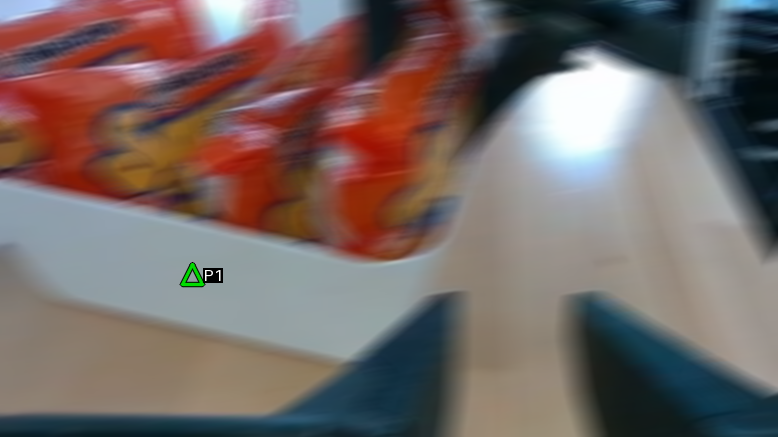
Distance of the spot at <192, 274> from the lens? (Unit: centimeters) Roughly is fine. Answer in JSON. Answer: {"estimate_cm": 20}
